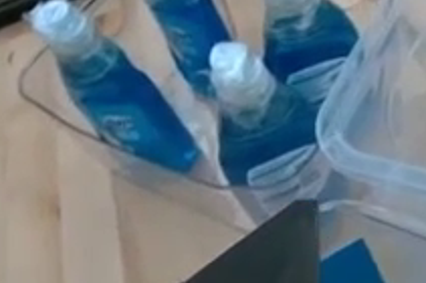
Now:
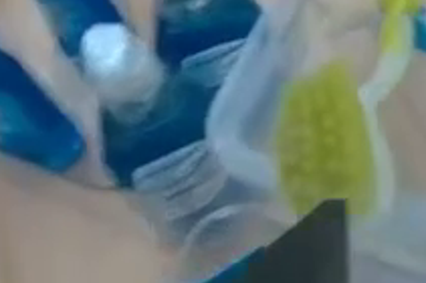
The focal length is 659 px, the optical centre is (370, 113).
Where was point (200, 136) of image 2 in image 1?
[305, 142]
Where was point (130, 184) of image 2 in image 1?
[245, 183]
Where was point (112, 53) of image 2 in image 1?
[233, 66]
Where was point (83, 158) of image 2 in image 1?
[202, 161]
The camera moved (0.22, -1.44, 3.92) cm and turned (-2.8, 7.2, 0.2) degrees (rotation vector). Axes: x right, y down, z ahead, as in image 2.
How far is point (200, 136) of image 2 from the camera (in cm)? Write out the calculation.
Same point in image 1: (305, 142)
Lens distortion: small
Corrected for the turn = (305, 142) rotated by (2.8, -7.2, -0.2) degrees = (220, 110)
Shift in y = 110 - 136 = -26 px
Pixels from centre = 110 - 113 = -3 px
Depth = (focal length * move down - pixels from centre * move ahead) / shift = (659 * (-1.44) - (-3) * 3.92) / (-26) = (-948.96 - (-11.76)) / (-26) = -937.2 / (-26) = 36.0 cm
